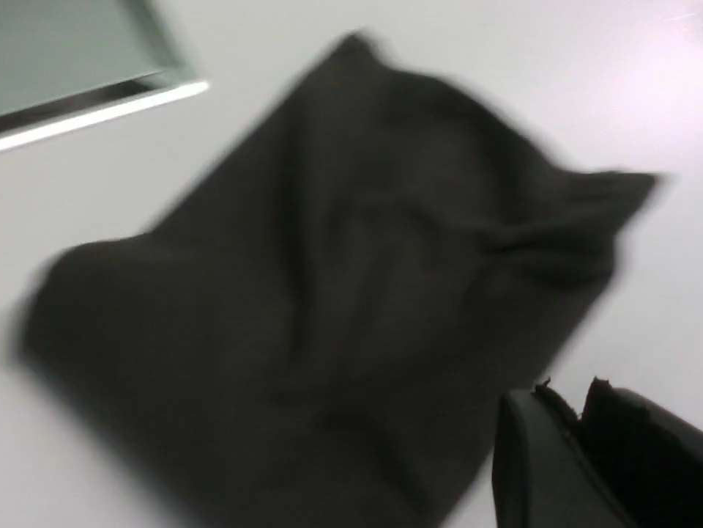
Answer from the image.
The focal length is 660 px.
Question: Going by depth from the camera, is the surface at (x=417, y=424) the nearer one relative to the surface at (x=167, y=458)?
Answer: No.

Question: In three-dimensional space, how far apart are the shirt at pixel (x=327, y=293) and the surface at (x=575, y=226)?
Answer: Roughly 17.7 centimetres.

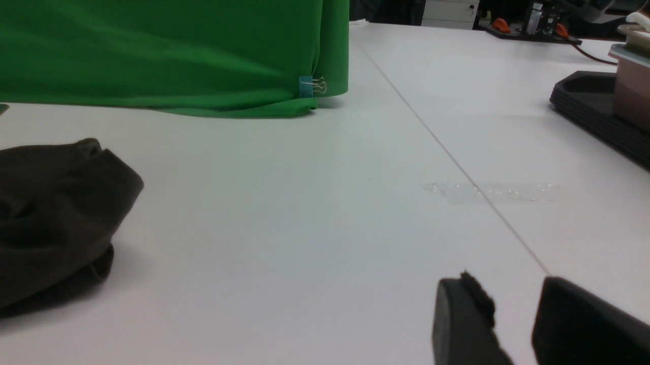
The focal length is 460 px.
Question: Going by depth from the camera, is the black tray at pixel (x=599, y=112) the nearer one relative to the surface at (x=83, y=199)?
Answer: No.

Question: In three-dimensional space, how far apart are the surface at (x=398, y=125) and the black tray at pixel (x=599, y=112)?
Answer: Roughly 31.6 centimetres.

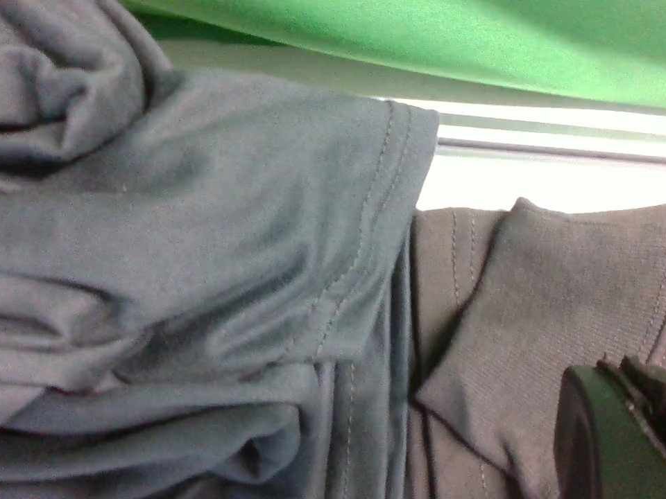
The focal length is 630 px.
Question: Going by depth from the camera, is the ribbed cuff at pixel (x=553, y=292) the nearer one relative to the surface at (x=99, y=399)?
Answer: No.

Question: In three-dimensional space, how far apart are the ribbed cuff at pixel (x=553, y=292) and the surface at (x=55, y=180)?
Answer: Roughly 14.6 centimetres.

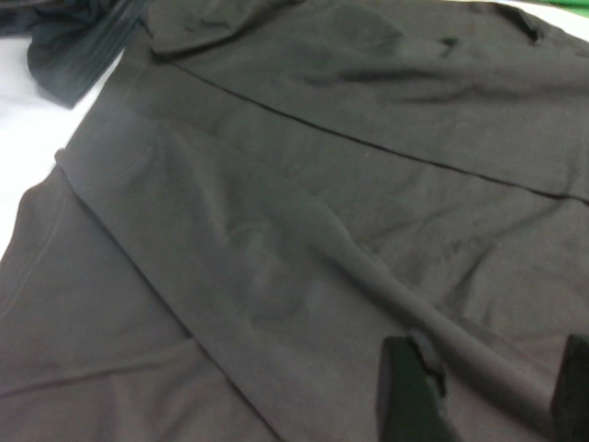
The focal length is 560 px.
Question: Going by depth from the camera, is the shirt at pixel (x=307, y=215) the nearer one relative to the surface at (x=442, y=331)?
Answer: No.

Question: In three-dimensional space, how far apart are the surface at (x=326, y=65) and the surface at (x=163, y=135)?
Answer: Roughly 15.7 centimetres.

